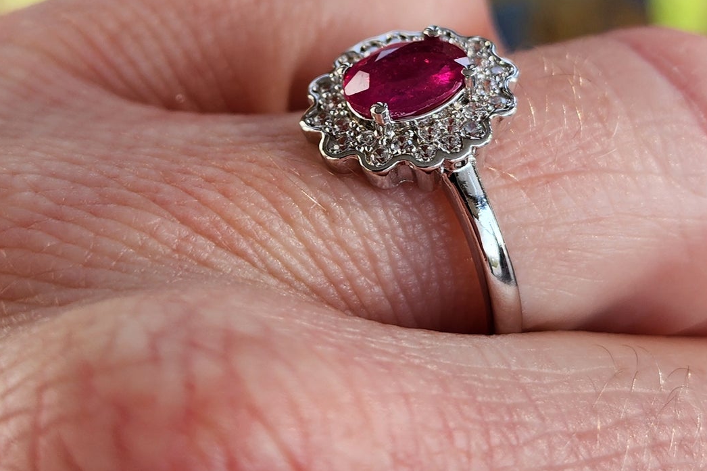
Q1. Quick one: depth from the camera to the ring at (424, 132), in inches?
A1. 4.3 inches

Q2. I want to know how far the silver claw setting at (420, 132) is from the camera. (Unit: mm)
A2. 110 millimetres

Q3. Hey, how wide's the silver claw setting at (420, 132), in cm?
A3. 1.2 centimetres

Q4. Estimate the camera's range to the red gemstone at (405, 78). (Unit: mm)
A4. 115 millimetres

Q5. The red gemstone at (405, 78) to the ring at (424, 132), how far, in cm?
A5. 0.6 centimetres

